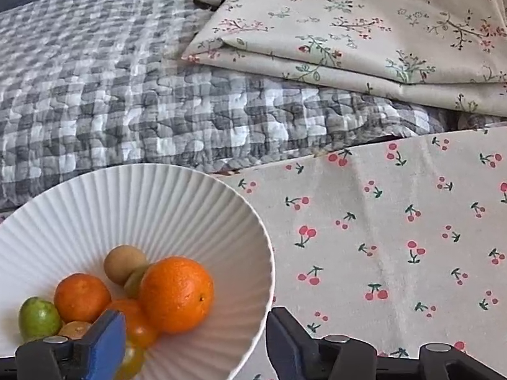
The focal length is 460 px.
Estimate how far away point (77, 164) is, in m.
0.403
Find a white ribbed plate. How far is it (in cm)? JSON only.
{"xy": [166, 211], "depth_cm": 33.2}
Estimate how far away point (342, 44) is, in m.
0.377
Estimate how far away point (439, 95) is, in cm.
33.9
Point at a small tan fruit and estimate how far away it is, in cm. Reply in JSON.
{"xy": [125, 259], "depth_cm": 30.7}
